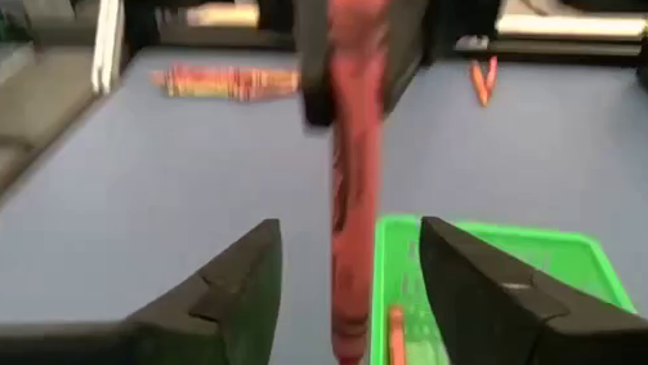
- After flipping this image so top swaps with bottom, is the green tray near column 564, row 253 on the left or right?
= right
- Should the camera pan right to bring the green tray near column 564, row 253 to the centre of the shot?
= yes
